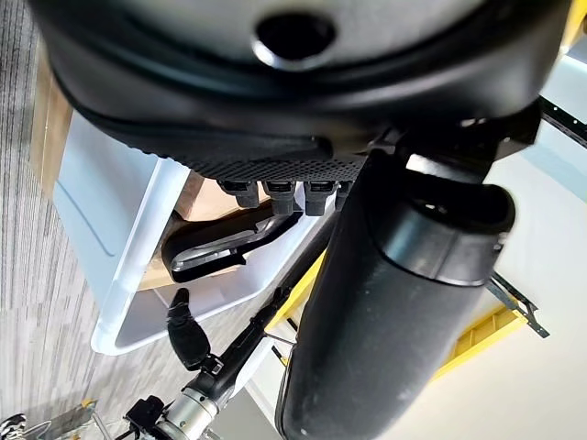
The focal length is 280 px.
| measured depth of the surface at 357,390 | 86mm |
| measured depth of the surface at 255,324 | 412mm |
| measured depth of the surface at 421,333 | 73mm |
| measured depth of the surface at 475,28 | 46mm |
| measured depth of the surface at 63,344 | 1144mm |
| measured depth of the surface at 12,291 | 796mm |
